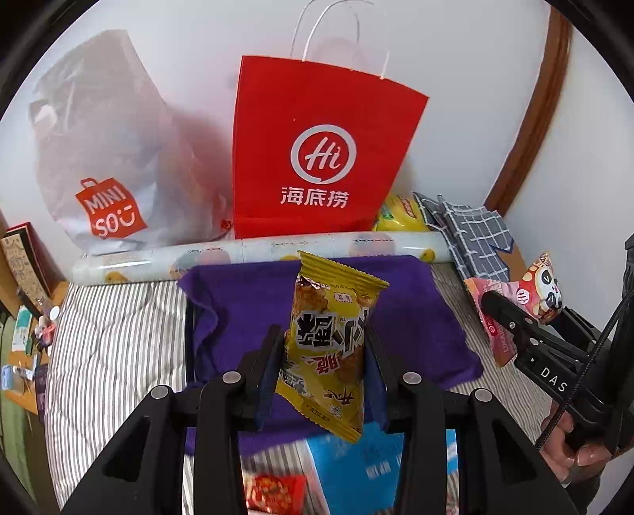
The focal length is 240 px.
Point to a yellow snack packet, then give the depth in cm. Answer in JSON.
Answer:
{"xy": [331, 341], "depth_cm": 9.5}

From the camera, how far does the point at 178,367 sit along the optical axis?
0.220m

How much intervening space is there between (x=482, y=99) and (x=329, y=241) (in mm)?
486

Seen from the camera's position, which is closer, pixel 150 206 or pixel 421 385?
pixel 421 385

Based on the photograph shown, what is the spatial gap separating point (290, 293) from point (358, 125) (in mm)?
229

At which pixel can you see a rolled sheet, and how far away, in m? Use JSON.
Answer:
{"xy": [257, 254], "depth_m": 0.299}

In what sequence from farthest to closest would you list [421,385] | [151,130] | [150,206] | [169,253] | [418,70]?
[418,70] → [169,253] → [150,206] → [151,130] → [421,385]

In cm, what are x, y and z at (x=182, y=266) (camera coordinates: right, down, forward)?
(-17.2, -0.5, 26.6)

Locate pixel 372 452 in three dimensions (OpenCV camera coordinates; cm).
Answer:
(4.1, 14.8, 15.4)

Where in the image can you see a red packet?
(277,491)

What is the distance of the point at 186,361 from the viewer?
0.196 meters

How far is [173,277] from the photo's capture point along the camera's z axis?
0.901ft

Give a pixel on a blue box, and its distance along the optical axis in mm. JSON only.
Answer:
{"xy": [356, 472], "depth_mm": 140}

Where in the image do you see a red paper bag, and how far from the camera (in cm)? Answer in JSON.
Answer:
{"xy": [317, 151], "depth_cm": 27.6}

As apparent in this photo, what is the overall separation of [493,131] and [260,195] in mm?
574

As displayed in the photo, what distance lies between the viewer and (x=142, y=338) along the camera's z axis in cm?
22.5

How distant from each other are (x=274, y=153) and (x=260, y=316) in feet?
0.649

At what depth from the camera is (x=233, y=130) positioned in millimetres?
233

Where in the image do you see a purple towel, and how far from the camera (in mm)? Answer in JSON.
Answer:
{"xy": [420, 317], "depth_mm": 328}

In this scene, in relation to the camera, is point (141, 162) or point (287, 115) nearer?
point (141, 162)

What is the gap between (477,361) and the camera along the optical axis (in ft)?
0.845

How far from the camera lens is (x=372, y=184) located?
329mm

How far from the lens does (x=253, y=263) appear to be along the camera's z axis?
11.64 inches
